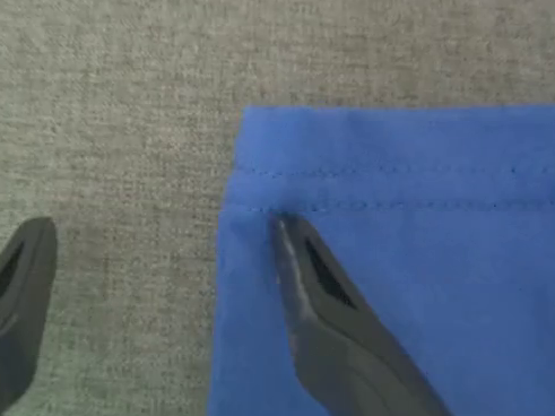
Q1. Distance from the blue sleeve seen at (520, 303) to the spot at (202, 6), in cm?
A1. 8.9 cm

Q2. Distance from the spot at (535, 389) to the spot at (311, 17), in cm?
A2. 8.5 cm

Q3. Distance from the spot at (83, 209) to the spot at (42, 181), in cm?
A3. 1.1 cm

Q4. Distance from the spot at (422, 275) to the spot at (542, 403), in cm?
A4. 2.9 cm

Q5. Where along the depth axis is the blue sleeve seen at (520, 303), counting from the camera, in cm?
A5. 11.2 cm

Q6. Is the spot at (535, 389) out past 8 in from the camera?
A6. no

